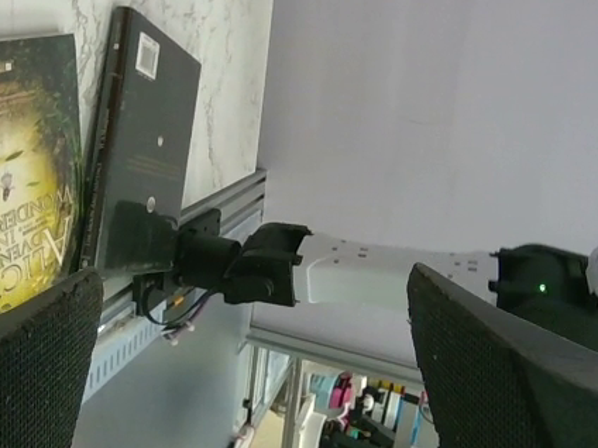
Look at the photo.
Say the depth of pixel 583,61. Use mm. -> 747 mm or so.
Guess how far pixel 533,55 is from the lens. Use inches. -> That's 29.9 in.
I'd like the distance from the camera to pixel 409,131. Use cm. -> I'd estimate 83.0 cm.
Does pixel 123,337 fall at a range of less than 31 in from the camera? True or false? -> true
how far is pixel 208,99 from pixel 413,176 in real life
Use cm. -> Straight line: 35.8 cm.
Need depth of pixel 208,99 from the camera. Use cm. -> Looks like 63.6 cm.
